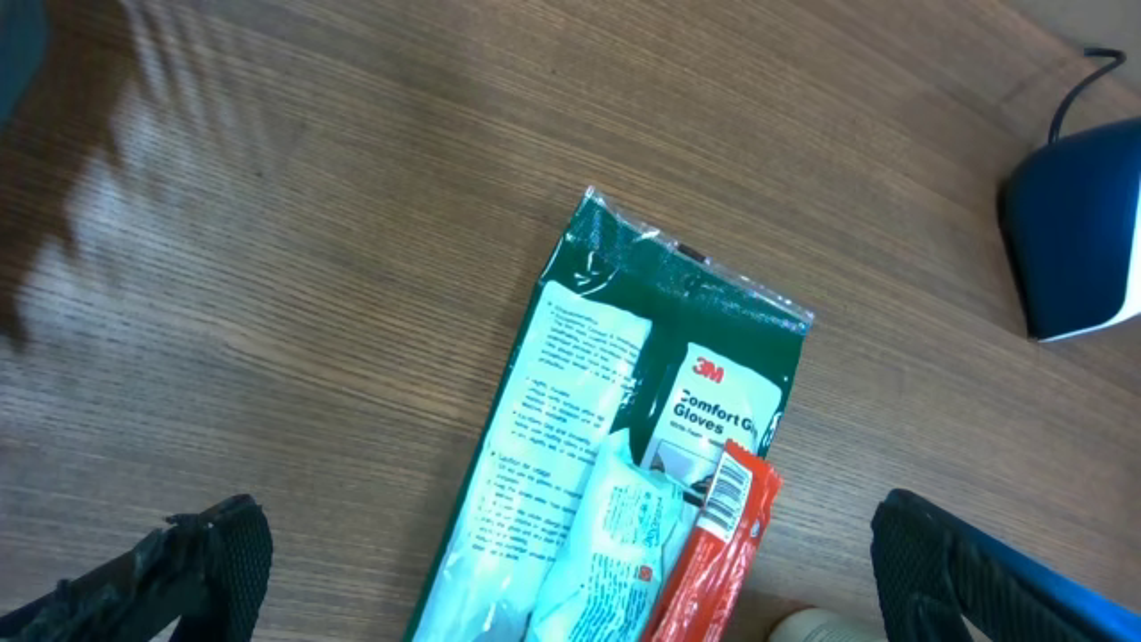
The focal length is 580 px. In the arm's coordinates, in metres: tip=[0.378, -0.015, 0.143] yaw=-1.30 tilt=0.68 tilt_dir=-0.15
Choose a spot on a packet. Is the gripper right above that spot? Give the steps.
Packet: at (614, 466)
Where the gripper would land: (450, 458)
Error right in the picture: about 0.062 m
Error up in the picture: about -0.002 m
Picture right, in the arm's axes = (cos(yaw), sin(yaw)) = (cos(-1.30), sin(-1.30)) = (0.267, -0.964)
Picture up, in the arm's axes = (-sin(yaw), cos(yaw)) = (0.964, 0.267)
Move = error right * picture right + error up * picture up = 0.062 * (0.267, -0.964) + (-0.002) * (0.964, 0.267) = (0.015, -0.060) m
Target = tip + move = (0.378, -0.015) + (0.015, -0.060) = (0.393, -0.075) m
Distance to move = sqrt(0.015^2 + (-0.060)^2) = 0.062 m
Lined up (within 0.02 m)? 0.062 >= 0.02, so no
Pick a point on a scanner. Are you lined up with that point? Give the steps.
Scanner: at (1079, 232)
Where the gripper would land: (450, 458)
Error right in the picture: about 0.345 m
Error up in the picture: about 0.125 m
Picture right, in the arm's axes = (cos(yaw), sin(yaw)) = (cos(-1.30), sin(-1.30)) = (0.267, -0.964)
Picture up, in the arm's axes = (-sin(yaw), cos(yaw)) = (0.964, 0.267)
Move = error right * picture right + error up * picture up = 0.345 * (0.267, -0.964) + 0.125 * (0.964, 0.267) = (0.213, -0.299) m
Target = tip + move = (0.378, -0.015) + (0.213, -0.299) = (0.591, -0.314) m
Distance to move = sqrt(0.213^2 + (-0.299)^2) = 0.367 m
Lined up (within 0.02 m)? 0.367 >= 0.02, so no
